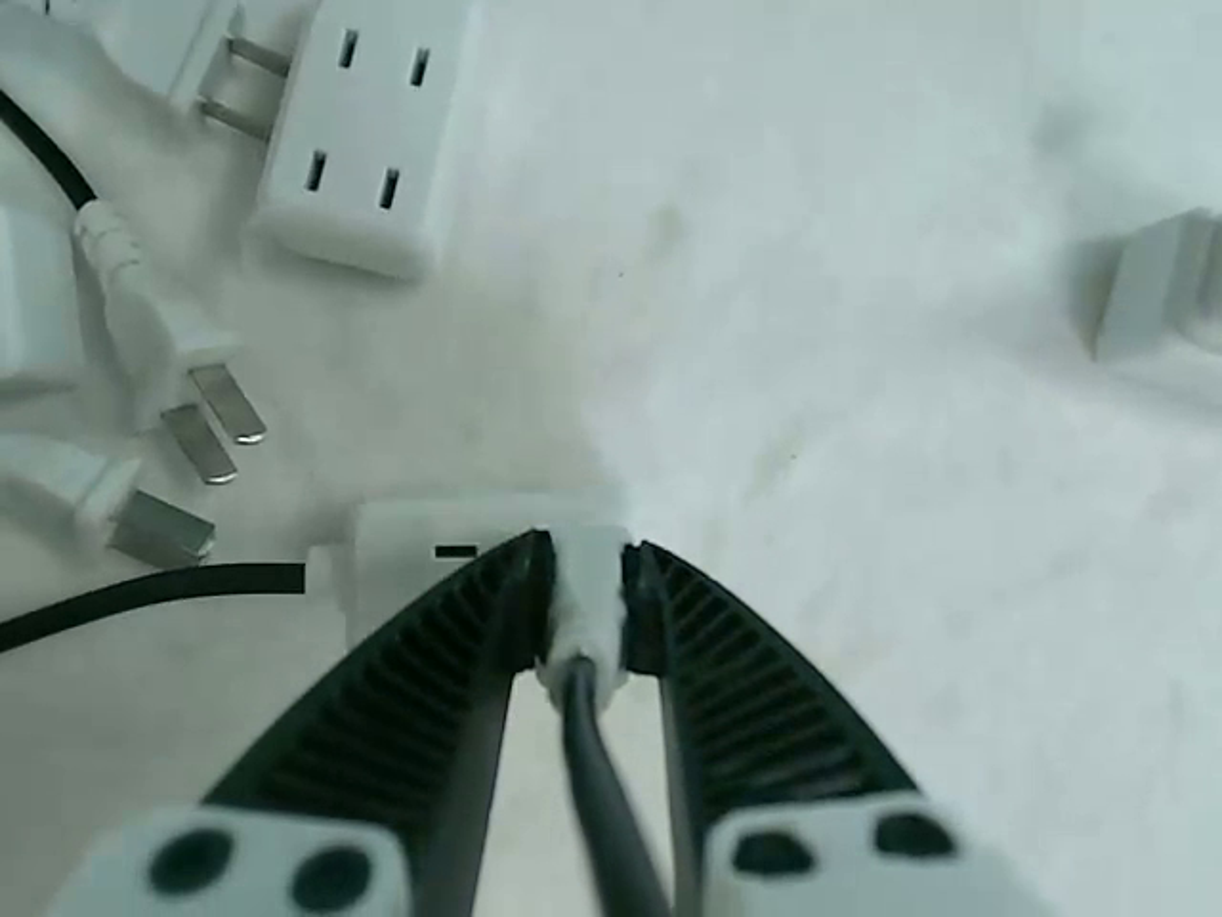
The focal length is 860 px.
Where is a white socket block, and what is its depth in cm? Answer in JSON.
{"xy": [430, 558], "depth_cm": 15.1}
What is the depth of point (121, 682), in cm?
14.7
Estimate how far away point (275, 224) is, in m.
0.14
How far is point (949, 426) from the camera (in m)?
0.17
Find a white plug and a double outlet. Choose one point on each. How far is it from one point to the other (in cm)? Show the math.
White plug: at (587, 608), depth ≈ 12.3 cm
Double outlet: at (373, 125), depth ≈ 13.5 cm
Difference across the image ≈ 8.1 cm
Depth difference = 13.5 − 12.3 = 1.2 cm
Straight-line distance = √(difference across the image² + depth difference²) = √(8.1² + 1.2²) = 8.2 cm
